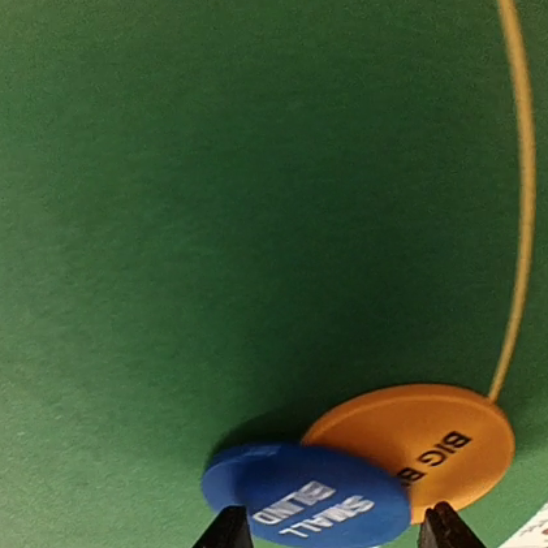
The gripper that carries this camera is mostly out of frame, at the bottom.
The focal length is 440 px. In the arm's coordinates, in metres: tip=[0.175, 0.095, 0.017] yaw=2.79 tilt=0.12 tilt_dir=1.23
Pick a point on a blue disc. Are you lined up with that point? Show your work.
Blue disc: at (309, 496)
Spot straight below the gripper: (336, 524)
Gap right in the image ≈ -0.006 m
Gap up in the image ≈ 0.013 m
Image right, in the arm's axes = (cos(yaw), sin(yaw)) = (cos(2.79), sin(2.79)) = (-0.939, 0.344)
Image up, in the arm's axes = (-sin(yaw), cos(yaw)) = (-0.344, -0.939)
Move = gap right * image right + gap up * image up = -0.006 * (-0.939, 0.344) + 0.013 * (-0.344, -0.939) = (0.001, -0.014) m
New position = tip + move = (0.175, 0.095) + (0.001, -0.014) = (0.176, 0.081) m
Length of the move = sqrt(0.001^2 + (-0.014)^2) = 0.014 m
Lined up (within 0.02 m)? 0.014 < 0.02, so yes
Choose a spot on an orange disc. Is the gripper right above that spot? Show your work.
Orange disc: at (441, 438)
Spot straight below the gripper: (336, 524)
Gap right in the image ≈ 0.022 m
Gap up in the image ≈ 0.024 m
Image right, in the arm's axes = (cos(yaw), sin(yaw)) = (cos(2.79), sin(2.79)) = (-0.939, 0.344)
Image up, in the arm's axes = (-sin(yaw), cos(yaw)) = (-0.344, -0.939)
Move = gap right * image right + gap up * image up = 0.022 * (-0.939, 0.344) + 0.024 * (-0.344, -0.939) = (-0.029, -0.015) m
New position = tip + move = (0.175, 0.095) + (-0.029, -0.015) = (0.146, 0.080) m
Length of the move = sqrt((-0.029)^2 + (-0.015)^2) = 0.033 m
Lined up (within 0.02 m)? 0.033 >= 0.02, so no
